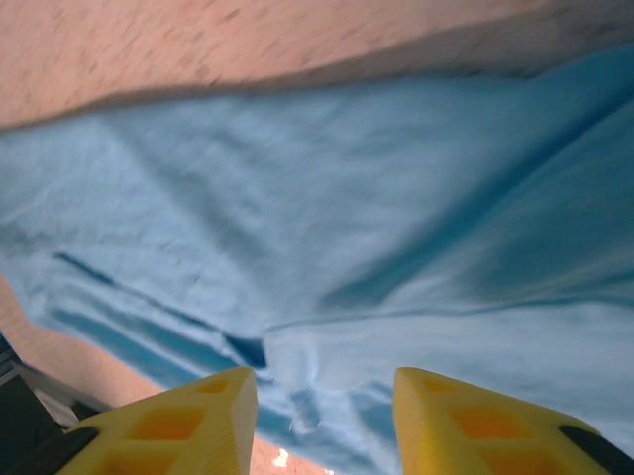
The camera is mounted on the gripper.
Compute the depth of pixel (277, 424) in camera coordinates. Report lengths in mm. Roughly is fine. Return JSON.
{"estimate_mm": 255}

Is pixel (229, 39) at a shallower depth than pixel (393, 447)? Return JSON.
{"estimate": true}

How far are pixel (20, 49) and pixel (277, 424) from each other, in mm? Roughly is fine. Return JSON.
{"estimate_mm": 270}

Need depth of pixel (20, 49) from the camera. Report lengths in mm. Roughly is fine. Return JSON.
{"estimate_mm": 214}

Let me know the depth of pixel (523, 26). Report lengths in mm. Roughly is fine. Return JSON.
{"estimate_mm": 98}

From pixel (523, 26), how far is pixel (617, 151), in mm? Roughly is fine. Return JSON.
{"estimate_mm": 40}

